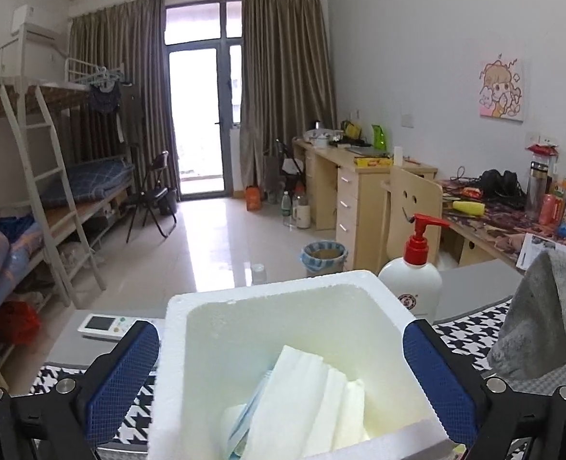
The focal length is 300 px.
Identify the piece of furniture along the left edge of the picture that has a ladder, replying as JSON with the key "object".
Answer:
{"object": "bunk bed"}
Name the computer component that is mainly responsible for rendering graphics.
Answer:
The GPU (graphics processing unit)
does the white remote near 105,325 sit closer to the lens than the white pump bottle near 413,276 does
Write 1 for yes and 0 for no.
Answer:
0
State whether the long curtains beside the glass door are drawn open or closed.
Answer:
Drawn open
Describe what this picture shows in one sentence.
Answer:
A gripper's two dark blue pads are on either side of a white foam box holding white cloth-like items, in a dorm-style room with bunk beds, desks and a glass door.
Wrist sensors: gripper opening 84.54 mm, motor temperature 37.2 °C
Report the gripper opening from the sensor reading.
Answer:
84.54 mm
